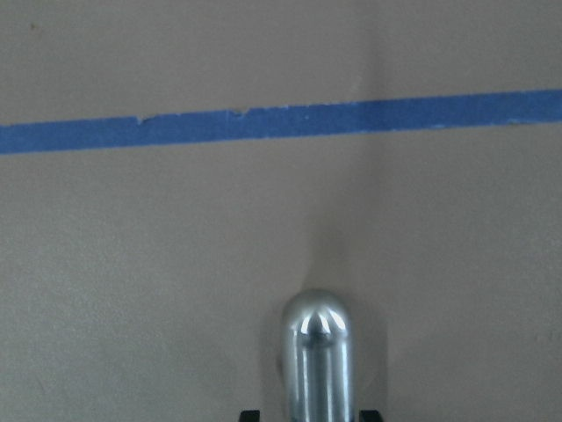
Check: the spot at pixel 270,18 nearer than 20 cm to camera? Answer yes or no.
yes

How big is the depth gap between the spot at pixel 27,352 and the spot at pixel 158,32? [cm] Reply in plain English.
It's 4.2 cm deeper.

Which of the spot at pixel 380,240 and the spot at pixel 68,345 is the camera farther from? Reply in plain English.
The more distant is the spot at pixel 68,345.

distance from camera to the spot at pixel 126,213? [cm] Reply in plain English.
14.4 cm, roughly.

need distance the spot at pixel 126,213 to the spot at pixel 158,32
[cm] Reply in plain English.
roughly 6.1 cm

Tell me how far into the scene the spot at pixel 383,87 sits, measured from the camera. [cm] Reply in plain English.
Estimated at 12.6 cm.

